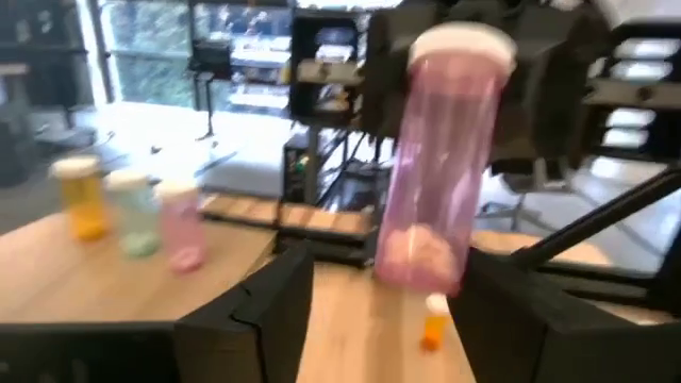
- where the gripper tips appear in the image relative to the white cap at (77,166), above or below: Below.
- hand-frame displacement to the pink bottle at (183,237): Left: 120 mm; down: 52 mm; forward: 113 mm.
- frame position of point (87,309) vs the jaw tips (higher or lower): Lower.
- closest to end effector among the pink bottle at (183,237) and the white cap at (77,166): The pink bottle.
